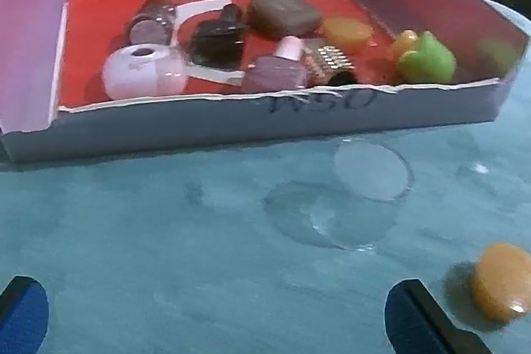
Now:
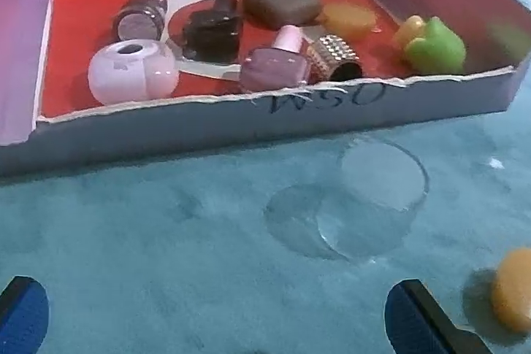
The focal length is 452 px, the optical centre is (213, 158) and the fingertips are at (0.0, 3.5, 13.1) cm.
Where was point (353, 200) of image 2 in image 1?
[344, 194]
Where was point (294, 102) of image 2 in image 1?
[292, 103]
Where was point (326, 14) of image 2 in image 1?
[326, 27]
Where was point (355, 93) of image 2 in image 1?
[348, 97]
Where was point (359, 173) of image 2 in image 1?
[351, 170]
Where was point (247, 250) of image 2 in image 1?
[247, 236]
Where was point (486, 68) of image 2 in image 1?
[472, 79]
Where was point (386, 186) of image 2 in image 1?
[375, 183]
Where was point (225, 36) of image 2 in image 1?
[230, 44]
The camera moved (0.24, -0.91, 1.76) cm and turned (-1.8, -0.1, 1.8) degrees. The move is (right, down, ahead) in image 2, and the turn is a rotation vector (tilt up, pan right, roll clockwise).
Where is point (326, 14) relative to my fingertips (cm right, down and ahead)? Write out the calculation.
In image 1: (326, 27)
Lens distortion: too large to triangulate
Estimated depth ≈ 29.2 cm
Right of the camera ≈ 7.8 cm
Down from the camera ≈ -9.9 cm
From the fingertips = (right, down, depth) - fingertips = (7.8, -9.9, 29.2) - (0.0, 3.5, 13.1) = (7.8, -13.4, 16.1) cm
Would closing now pinch that exact spot? no
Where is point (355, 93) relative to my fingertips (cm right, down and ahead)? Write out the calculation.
In image 1: (348, 97)
Lens distortion: too large to triangulate
Estimated depth ≈ 19.6 cm
Right of the camera ≈ 6.4 cm
Down from the camera ≈ -3.0 cm
From the fingertips = (right, down, depth) - fingertips = (6.4, -3.0, 19.6) - (0.0, 3.5, 13.1) = (6.4, -6.5, 6.5) cm
Would closing now pinch that exact spot? no
